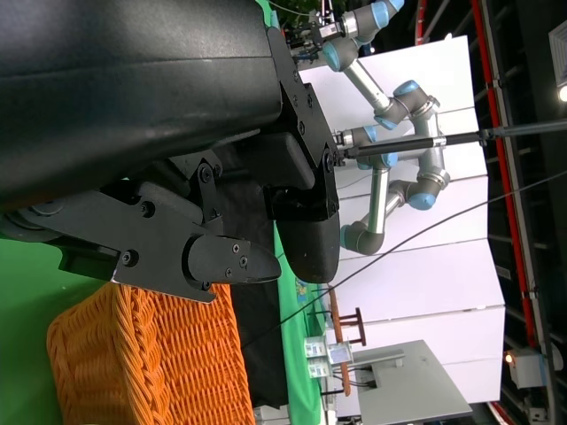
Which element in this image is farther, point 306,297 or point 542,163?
point 542,163

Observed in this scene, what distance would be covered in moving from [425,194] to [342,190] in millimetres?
508

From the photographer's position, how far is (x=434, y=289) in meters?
2.040

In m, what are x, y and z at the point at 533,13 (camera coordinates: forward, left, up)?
(3.313, -2.370, 1.941)

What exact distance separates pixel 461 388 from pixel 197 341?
2334 mm

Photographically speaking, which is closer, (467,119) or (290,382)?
(290,382)

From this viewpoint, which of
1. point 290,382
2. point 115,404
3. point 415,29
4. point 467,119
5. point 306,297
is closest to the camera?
point 115,404

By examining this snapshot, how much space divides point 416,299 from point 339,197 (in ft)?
2.494

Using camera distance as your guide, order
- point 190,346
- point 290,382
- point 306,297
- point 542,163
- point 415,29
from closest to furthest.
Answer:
point 190,346
point 290,382
point 306,297
point 542,163
point 415,29

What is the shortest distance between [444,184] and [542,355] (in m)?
3.502

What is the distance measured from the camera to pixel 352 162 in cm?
172.1

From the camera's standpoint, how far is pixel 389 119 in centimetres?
165.7

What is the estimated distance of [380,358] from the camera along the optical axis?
4.836 ft

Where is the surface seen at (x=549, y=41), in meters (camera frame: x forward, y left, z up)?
(3.049, -2.324, 1.541)

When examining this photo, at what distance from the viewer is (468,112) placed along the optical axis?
1910 mm

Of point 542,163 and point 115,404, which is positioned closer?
point 115,404

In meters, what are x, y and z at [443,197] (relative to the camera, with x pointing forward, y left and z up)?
(2.006, -0.896, 0.097)

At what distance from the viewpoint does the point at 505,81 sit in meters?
3.978

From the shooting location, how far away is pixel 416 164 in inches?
70.52

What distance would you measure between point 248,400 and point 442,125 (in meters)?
1.931

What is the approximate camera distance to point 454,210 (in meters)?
2.017

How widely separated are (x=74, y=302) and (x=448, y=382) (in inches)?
54.43

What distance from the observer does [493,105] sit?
13.715 ft
